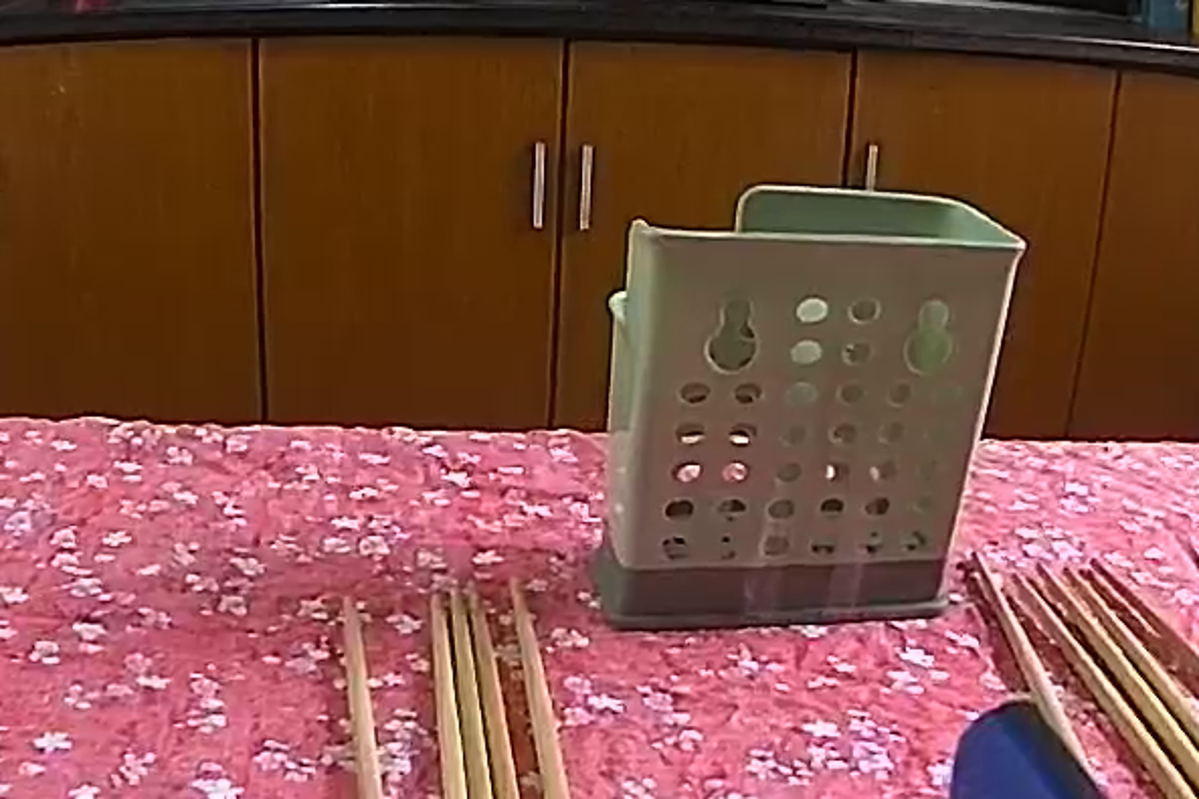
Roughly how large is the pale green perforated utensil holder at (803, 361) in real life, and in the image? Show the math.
Real size ≈ 15.6 cm
Edges: (795, 622), (822, 188)
Size in the image = √((822 − 795)² + (622 − 188)²) = 435 px
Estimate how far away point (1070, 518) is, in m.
0.507
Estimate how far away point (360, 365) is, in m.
1.619
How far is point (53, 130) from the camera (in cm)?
148.0
